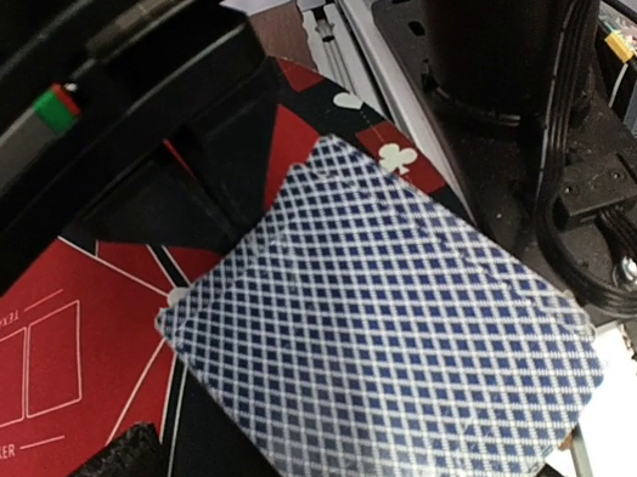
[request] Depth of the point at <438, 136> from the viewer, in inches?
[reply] 5.8 inches
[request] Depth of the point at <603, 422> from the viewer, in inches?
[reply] 3.3 inches
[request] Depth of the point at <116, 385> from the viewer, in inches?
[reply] 5.0 inches
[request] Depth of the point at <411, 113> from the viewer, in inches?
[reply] 6.4 inches
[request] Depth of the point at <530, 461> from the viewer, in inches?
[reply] 2.7 inches
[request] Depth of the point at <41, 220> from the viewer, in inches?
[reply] 2.3 inches
